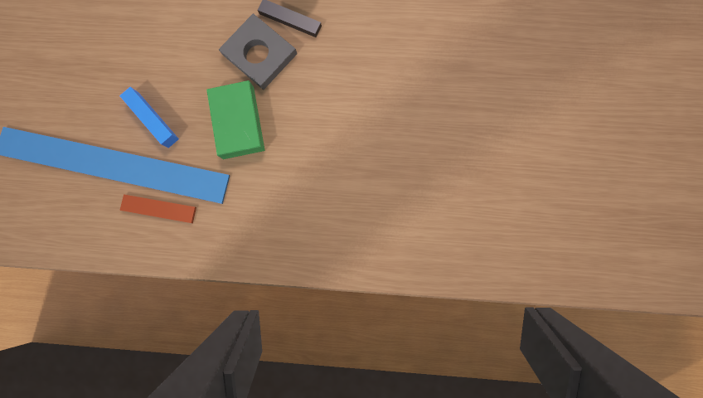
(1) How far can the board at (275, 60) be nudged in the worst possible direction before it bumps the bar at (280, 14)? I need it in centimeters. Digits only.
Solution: 0.7
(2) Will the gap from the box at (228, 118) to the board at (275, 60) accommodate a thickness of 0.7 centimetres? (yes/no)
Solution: no
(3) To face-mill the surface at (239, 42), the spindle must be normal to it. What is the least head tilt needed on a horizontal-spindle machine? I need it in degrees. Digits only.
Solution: 90
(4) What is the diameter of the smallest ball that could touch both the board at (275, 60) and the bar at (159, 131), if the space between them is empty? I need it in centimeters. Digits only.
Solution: 10.0
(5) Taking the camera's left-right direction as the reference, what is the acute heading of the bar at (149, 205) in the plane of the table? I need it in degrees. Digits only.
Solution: 10
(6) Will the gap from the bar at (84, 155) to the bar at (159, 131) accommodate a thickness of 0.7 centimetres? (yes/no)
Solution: yes
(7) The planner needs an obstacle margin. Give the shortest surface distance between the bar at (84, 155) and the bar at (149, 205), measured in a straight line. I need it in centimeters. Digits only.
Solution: 1.0
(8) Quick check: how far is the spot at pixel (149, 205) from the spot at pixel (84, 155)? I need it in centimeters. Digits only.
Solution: 9.6
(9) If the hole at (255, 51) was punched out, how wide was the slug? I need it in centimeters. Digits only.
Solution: 2.9
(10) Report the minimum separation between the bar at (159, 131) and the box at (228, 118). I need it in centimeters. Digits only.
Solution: 4.6
